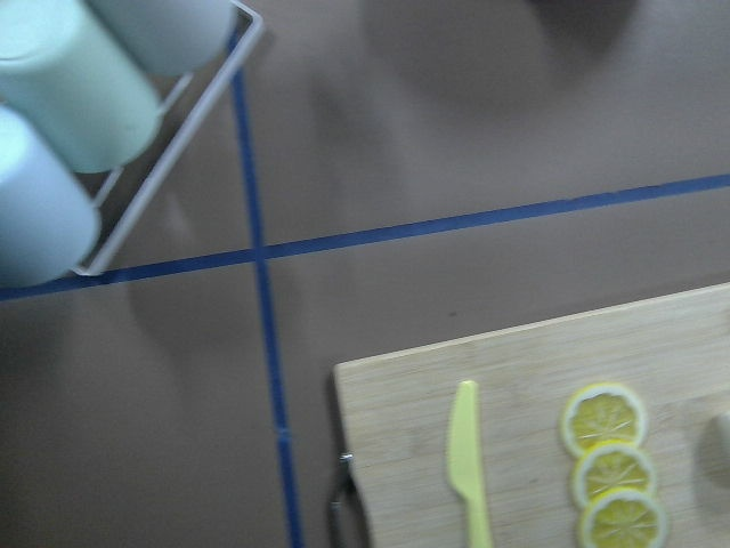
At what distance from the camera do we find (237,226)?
1.116ft

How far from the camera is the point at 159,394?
1.109 feet

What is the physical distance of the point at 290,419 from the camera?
1.114 ft

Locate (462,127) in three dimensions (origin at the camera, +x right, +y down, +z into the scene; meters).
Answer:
(0.063, -0.097, 0.345)

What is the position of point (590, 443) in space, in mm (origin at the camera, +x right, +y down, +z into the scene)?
(143, 106, 337)

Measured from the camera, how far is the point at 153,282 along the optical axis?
1.108 ft

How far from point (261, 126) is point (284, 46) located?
5.3cm

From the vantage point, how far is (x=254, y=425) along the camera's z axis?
340 millimetres

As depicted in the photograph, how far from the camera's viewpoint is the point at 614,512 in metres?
0.33

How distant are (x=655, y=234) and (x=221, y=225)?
0.28m

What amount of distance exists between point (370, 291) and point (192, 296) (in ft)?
0.37

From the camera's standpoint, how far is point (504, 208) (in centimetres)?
34.6

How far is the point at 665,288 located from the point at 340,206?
0.22 metres

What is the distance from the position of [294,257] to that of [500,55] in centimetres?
18.7

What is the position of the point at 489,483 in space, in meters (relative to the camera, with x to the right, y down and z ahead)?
(0.078, 0.129, 0.333)

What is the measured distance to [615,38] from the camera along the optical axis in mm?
350

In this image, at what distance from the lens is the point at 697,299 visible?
34.6 centimetres

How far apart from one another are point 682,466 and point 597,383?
0.255ft
